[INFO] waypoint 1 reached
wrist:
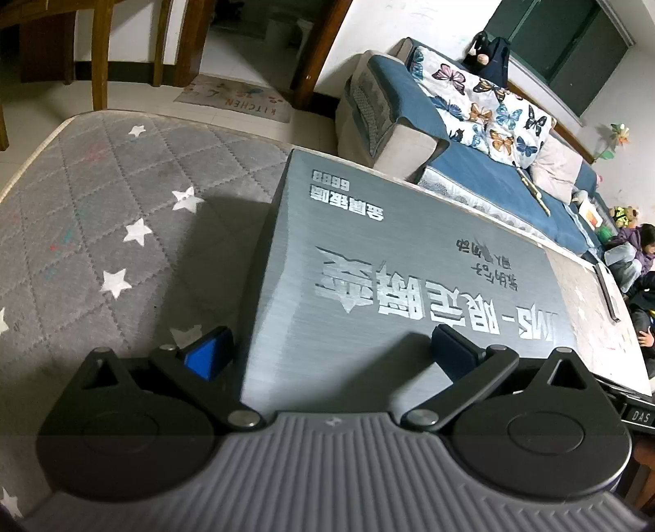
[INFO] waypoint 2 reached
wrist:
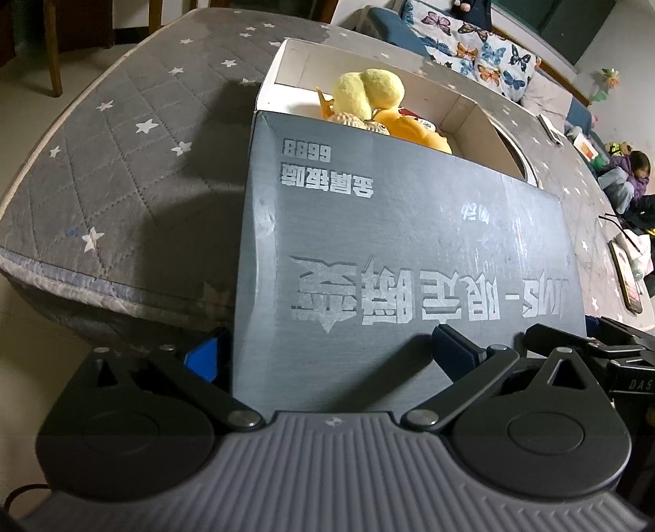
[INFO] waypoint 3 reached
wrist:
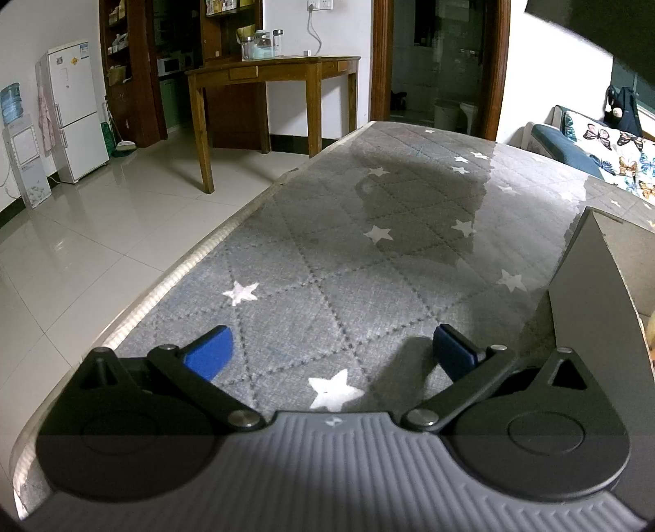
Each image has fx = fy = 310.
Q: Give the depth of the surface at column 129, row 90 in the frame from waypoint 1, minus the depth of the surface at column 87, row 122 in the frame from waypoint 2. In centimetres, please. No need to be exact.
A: 114
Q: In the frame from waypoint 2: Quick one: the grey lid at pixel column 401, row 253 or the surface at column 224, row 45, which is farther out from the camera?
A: surface at column 224, row 45
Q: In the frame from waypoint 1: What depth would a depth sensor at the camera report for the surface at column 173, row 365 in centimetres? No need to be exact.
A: 8
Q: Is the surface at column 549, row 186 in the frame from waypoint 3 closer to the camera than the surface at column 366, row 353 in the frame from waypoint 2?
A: Nope
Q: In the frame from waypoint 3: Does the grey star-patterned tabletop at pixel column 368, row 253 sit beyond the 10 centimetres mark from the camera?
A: Yep
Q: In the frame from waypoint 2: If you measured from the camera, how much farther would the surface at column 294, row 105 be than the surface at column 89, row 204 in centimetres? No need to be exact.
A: 14
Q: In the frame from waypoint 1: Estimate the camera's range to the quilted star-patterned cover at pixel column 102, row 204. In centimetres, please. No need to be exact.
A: 20
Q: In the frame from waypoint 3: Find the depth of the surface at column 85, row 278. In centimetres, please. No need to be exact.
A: 117
